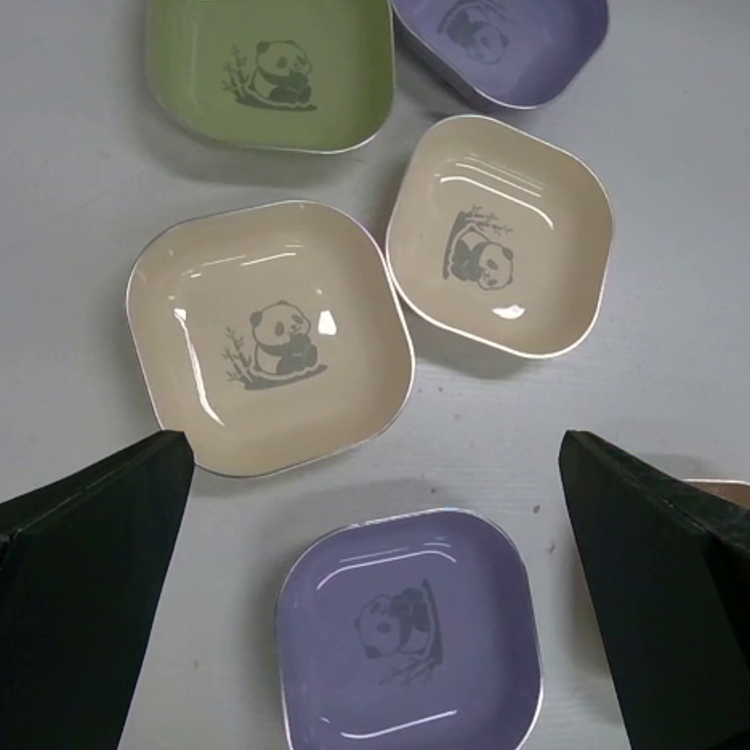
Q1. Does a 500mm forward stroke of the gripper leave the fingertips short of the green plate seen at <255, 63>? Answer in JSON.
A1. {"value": false}

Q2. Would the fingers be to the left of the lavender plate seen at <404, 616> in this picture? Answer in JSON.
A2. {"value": true}

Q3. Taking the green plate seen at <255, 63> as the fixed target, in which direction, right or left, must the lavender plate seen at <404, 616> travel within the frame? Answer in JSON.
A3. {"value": "left"}

